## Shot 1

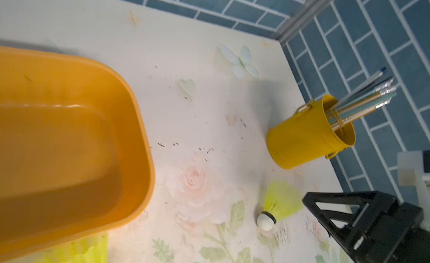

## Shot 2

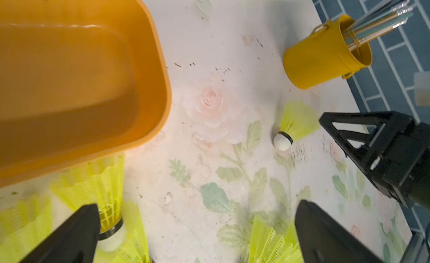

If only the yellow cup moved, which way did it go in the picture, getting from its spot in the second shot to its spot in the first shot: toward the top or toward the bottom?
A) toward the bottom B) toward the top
A
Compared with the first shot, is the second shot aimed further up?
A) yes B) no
B
